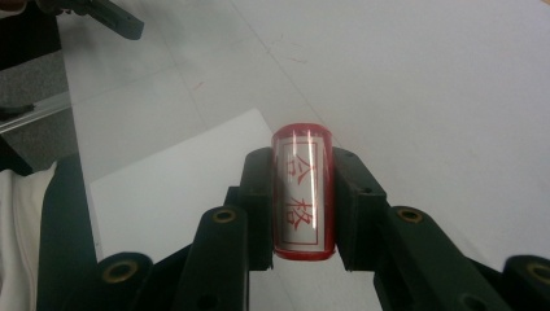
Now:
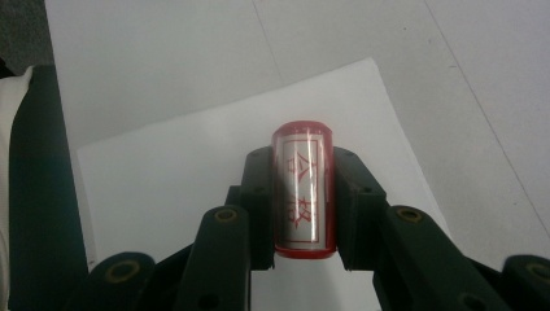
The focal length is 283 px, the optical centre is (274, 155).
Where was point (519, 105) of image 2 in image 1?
[345, 117]
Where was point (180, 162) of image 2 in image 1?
[149, 181]
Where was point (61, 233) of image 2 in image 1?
[76, 248]
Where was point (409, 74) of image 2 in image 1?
[280, 113]
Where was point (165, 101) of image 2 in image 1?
[140, 151]
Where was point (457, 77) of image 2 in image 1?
[308, 109]
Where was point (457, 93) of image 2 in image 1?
[309, 118]
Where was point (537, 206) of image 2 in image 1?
hidden
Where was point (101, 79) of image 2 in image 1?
[103, 146]
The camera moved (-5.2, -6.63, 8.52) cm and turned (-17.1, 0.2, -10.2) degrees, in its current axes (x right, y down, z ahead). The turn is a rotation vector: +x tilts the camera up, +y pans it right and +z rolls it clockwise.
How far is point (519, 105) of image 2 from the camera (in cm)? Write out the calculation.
Match in image 1: (345, 117)
Lens distortion: small
Corrected for the turn = (345, 117) rotated by (17.1, -0.2, 10.2) degrees = (364, 40)
Parallax in x = 364 - 519 = -155 px
Pixels from centre = 364 - 274 = 90 px
Depth = (focal length * move right - pixels from centre * move ahead) / parallax = (283 * (-5.2) - 90 * 8.52) / (-155) = (-1471.6 - 766.8) / (-155) = -2238.4 / (-155) = 14.4 cm
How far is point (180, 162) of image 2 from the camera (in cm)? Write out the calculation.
Match in image 1: (149, 181)
Lens distortion: small
Corrected for the turn = (149, 181) rotated by (17.1, -0.2, 10.2) degrees = (149, 72)
Parallax in y = 72 - 162 = -90 px
Pixels from centre = 72 - 155 = -83 px
Depth = (focal length * move down - pixels from centre * move ahead) / parallax = (283 * (-6.63) - (-83) * 8.52) / (-90) = (-1876.29 - (-707.16)) / (-90) = -1169.13 / (-90) = 13.0 cm
